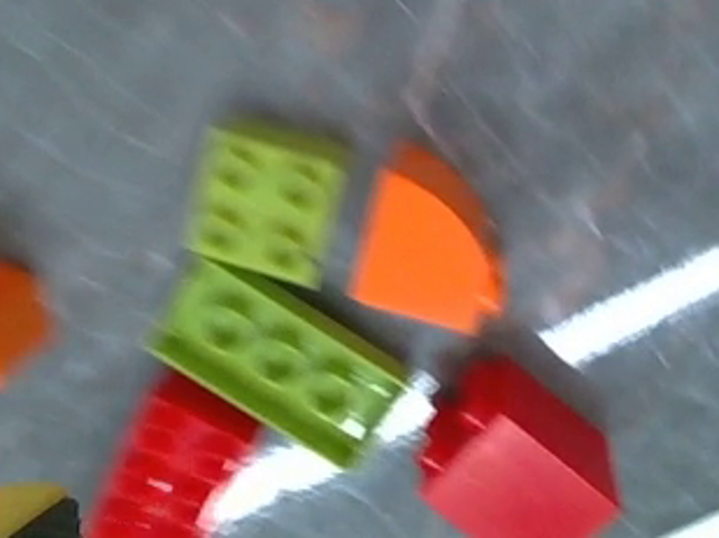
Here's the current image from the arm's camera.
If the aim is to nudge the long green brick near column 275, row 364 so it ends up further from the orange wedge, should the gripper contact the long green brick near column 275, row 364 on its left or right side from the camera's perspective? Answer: Right.
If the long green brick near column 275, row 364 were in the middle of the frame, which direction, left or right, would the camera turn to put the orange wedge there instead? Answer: Right.
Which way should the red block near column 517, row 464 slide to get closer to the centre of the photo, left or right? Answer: Left.
